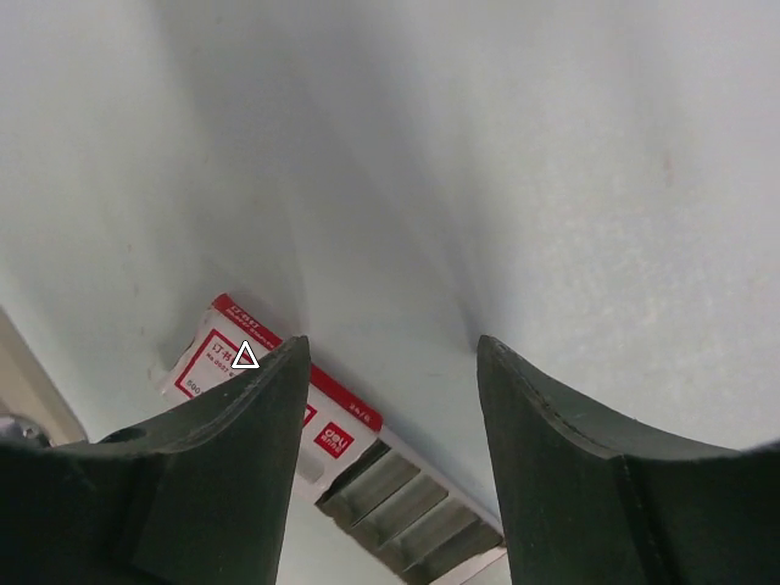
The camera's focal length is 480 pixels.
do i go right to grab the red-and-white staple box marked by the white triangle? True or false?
false

